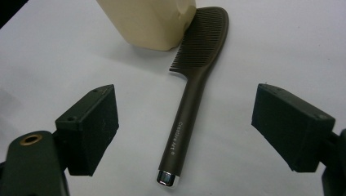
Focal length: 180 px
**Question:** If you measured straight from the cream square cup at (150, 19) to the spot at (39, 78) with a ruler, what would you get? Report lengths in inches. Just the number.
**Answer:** 8.4

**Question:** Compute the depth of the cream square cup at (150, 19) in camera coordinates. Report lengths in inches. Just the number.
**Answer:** 6.9

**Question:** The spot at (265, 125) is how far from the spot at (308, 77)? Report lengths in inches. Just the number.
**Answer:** 4.2

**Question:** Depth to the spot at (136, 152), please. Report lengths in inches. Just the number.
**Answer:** 6.9

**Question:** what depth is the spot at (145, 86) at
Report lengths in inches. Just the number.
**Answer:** 8.2

